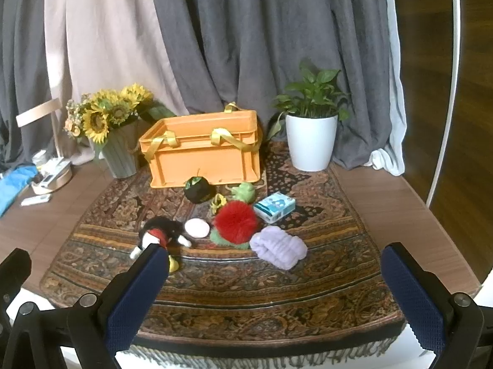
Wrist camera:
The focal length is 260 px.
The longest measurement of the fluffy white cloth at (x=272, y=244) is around 9 cm.
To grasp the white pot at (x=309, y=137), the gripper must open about 12 cm.
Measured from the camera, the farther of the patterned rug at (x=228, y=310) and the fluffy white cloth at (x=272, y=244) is the fluffy white cloth.
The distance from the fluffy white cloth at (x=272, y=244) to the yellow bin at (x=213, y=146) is 30 cm.
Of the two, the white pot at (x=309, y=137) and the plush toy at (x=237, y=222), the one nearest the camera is the plush toy.
